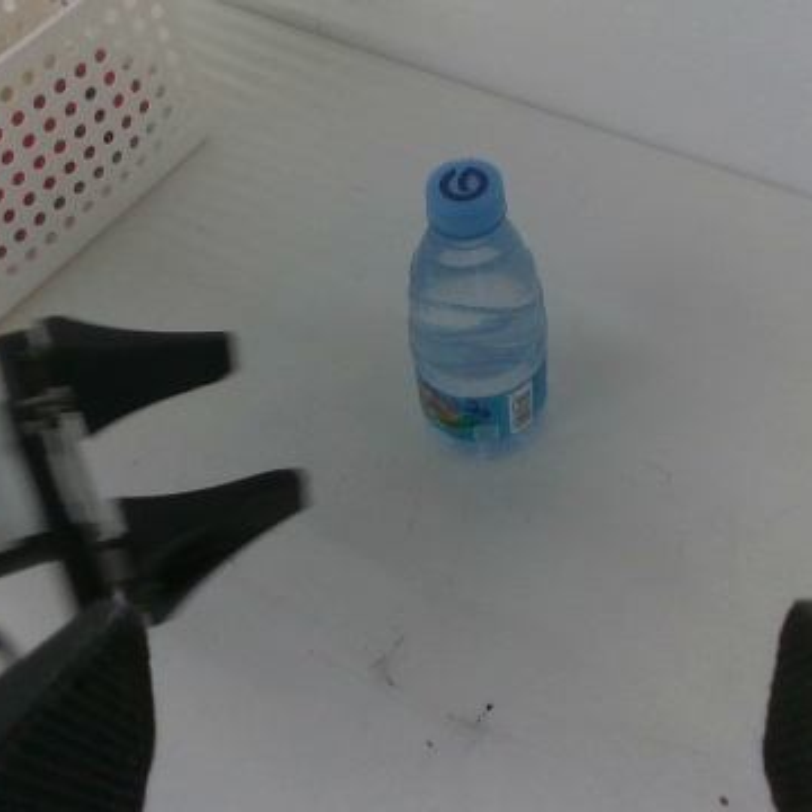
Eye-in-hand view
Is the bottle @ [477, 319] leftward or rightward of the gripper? Right.
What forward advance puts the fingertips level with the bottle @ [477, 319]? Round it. Estimated 33 cm.
